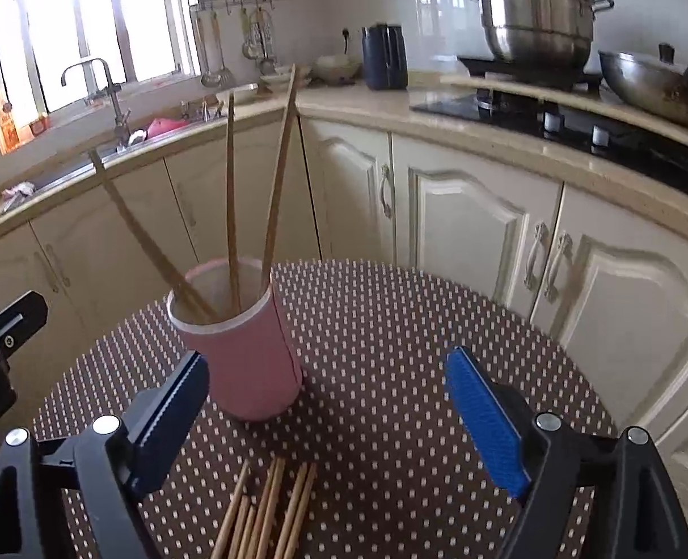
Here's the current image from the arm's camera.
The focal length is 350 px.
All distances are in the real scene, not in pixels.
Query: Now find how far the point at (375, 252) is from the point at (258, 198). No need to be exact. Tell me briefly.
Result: Looks like 16 inches.
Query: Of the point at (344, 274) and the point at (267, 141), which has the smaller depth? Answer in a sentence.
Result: The point at (344, 274) sits closer.
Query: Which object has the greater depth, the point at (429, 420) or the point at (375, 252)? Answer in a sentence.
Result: The point at (375, 252) is the more distant one.
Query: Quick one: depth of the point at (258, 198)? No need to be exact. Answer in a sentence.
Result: The depth is 42 inches.
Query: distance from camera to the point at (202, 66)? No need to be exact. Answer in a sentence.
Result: The camera is 48 inches from the point at (202, 66).
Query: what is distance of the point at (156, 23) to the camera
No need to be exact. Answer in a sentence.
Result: It's 42 inches away.
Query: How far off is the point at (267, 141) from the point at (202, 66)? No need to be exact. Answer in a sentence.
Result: It's about 26 inches.
